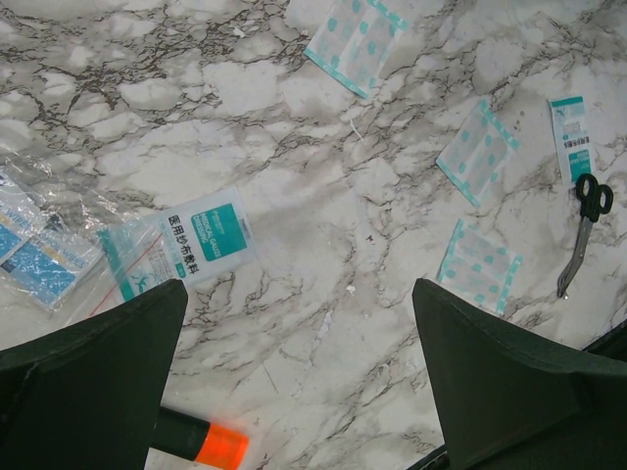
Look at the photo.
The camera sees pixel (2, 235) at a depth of 22.8 centimeters.
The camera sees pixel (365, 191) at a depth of 33.3 centimeters.
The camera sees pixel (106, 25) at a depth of 26.2 centimeters.
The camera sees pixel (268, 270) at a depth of 30.2 centimeters.
